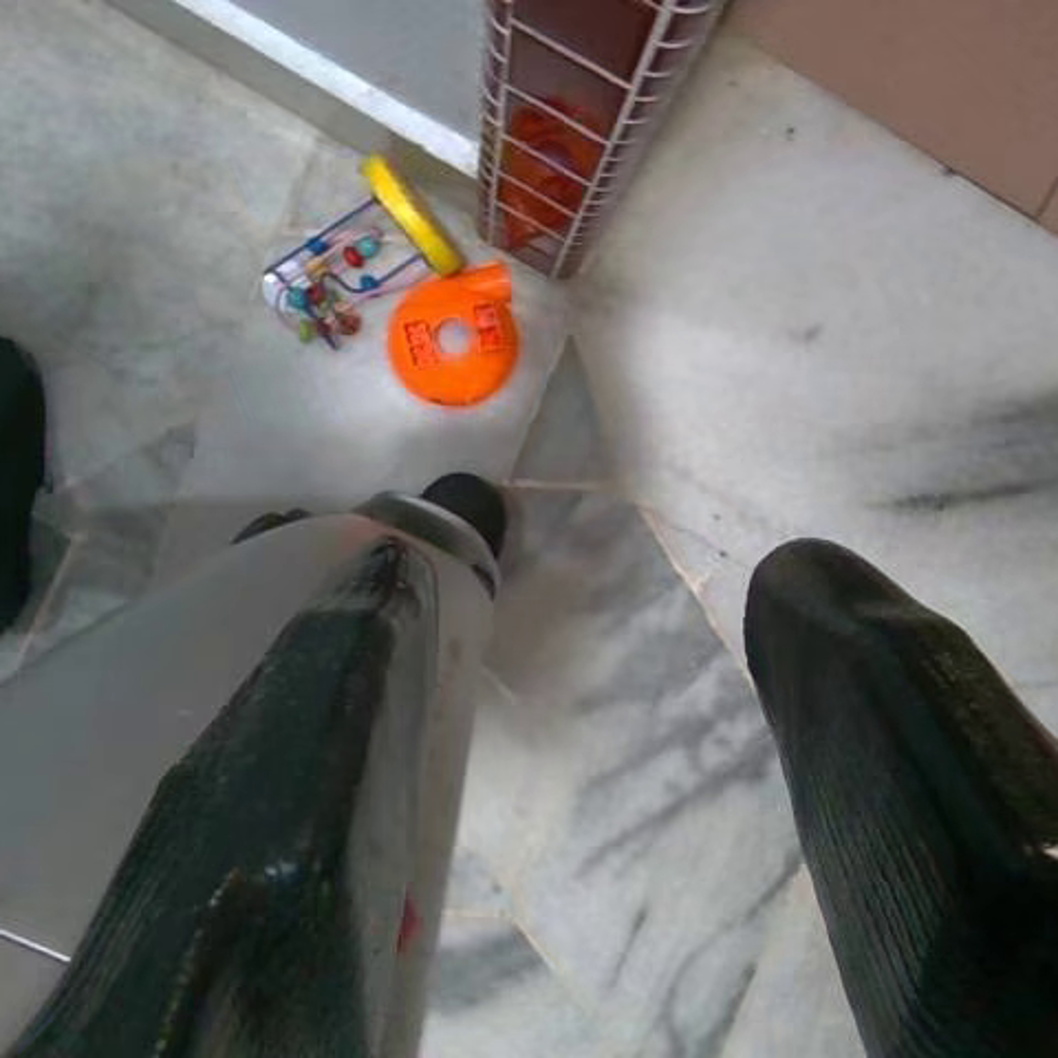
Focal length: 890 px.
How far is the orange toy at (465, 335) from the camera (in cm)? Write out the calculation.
Physical size ≈ 8.5 cm
Edges: (391, 345), (514, 329)
Apparent size = √((514 - 391)² + (345 - 329)²) = 124 px
Distance from the camera = focal length × physical size / apparent size = 890 × 8.5 / 124 = 61.0 cm
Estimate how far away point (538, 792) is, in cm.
65.4
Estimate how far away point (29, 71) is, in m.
0.613
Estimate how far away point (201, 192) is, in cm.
62.1
